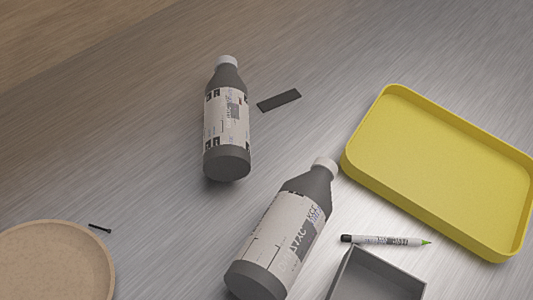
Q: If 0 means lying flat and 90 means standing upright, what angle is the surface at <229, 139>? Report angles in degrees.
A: About 1 deg
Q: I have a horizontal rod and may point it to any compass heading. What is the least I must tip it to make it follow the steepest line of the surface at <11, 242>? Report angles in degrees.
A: About 24 deg
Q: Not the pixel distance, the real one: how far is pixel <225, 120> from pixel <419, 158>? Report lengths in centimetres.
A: About 27 cm
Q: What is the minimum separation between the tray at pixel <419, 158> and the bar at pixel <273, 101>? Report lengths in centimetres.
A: About 9 cm
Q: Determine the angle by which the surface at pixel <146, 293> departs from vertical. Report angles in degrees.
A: About 90 deg
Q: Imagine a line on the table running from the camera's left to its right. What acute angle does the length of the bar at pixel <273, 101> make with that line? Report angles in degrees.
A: About 35 deg
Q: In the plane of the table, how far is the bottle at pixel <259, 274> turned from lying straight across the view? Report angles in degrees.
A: About 61 deg
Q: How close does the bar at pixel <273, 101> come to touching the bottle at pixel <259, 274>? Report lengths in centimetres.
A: About 11 cm
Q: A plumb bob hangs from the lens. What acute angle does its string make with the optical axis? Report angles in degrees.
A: About 37 deg
